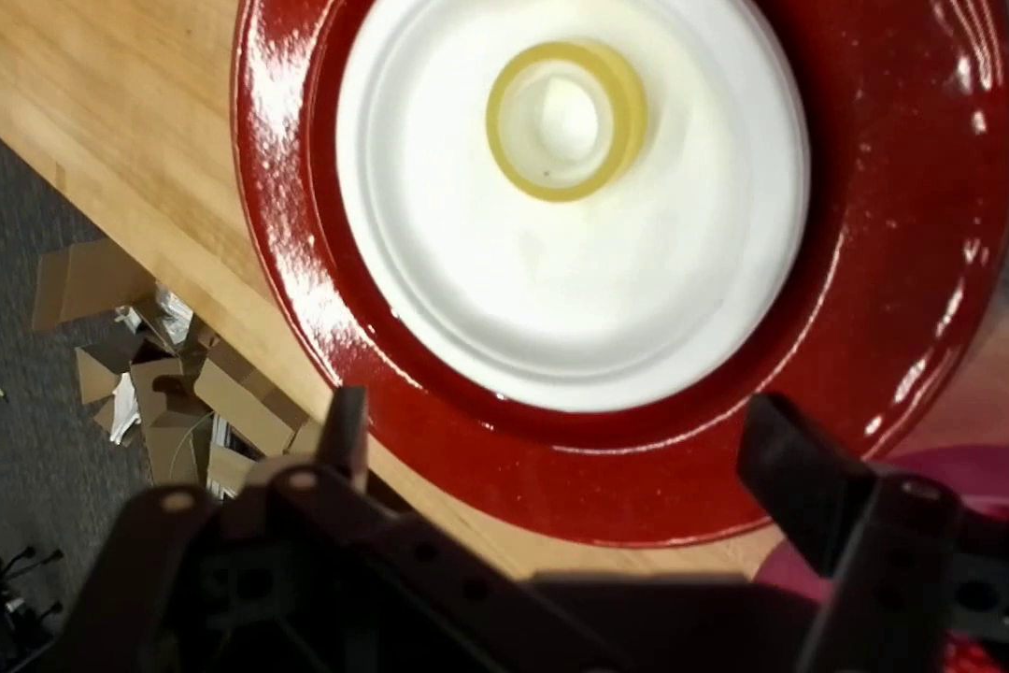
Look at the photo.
<question>Hey, how wide's the yellow tape roll? Roughly is fine.</question>
<answer>Approx. 54 mm.</answer>
<question>Measure the straight-line distance from the white plate at column 585, row 300 to the red plate at column 618, row 478. Roughly is fine.</question>
<answer>Approx. 69 mm.</answer>
<question>Along the viewing direction, how far away is the red plate at column 618, row 478? Roughly is fine.</question>
<answer>Approx. 257 mm.</answer>
